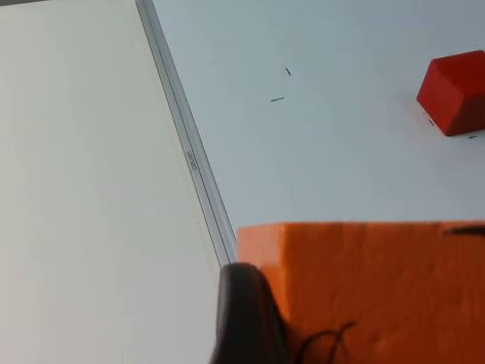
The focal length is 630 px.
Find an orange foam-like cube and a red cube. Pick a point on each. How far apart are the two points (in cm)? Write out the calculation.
Orange foam-like cube: at (367, 292), depth ~ 10.4 cm
Red cube: at (451, 94), depth ~ 52.7 cm
Gap in the image plane ~ 21.5 cm
Depth gap = 52.7 - 10.4 = 42.3 cm
Straight-line distance = sqrt(gap in the image plane**2 + depth gap**2) = sqrt(21.5**2 + 42.3**2) = 47.5 cm
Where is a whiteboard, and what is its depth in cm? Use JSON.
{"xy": [292, 61], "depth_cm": 62.8}
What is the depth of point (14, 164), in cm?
55.4
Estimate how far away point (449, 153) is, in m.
0.539
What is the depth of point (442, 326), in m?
0.104
